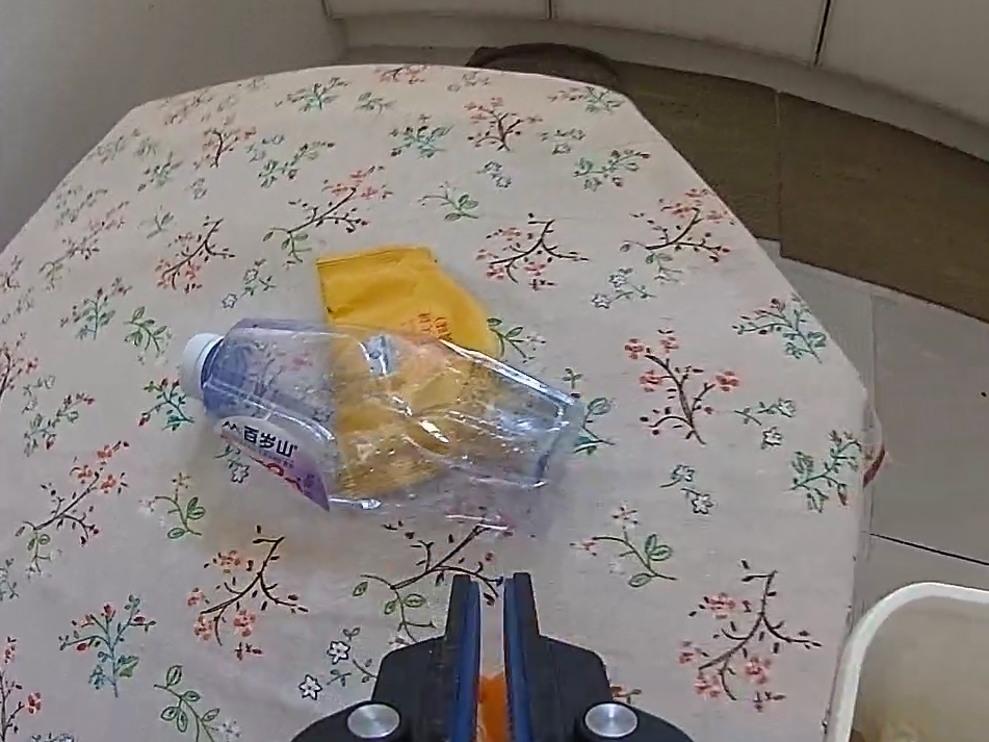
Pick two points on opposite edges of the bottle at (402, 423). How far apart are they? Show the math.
Physical size ≈ 15.6 cm
Edge pixels: (203, 404), (574, 441)
Size in pixels = √((574 − 203)² + (441 − 404)²) = 373 px
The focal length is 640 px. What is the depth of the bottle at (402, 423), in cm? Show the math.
Distance = focal length × physical size ÷ size in pixels = 640 × 15.6 ÷ 373 = 26.8 cm
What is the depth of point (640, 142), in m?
0.373
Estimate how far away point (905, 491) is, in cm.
51.5
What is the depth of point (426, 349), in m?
0.272
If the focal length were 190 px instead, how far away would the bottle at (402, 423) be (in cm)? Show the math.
Distance = focal length × physical size ÷ size in pixels = 190 × 15.6 ÷ 373 = 7.9 cm
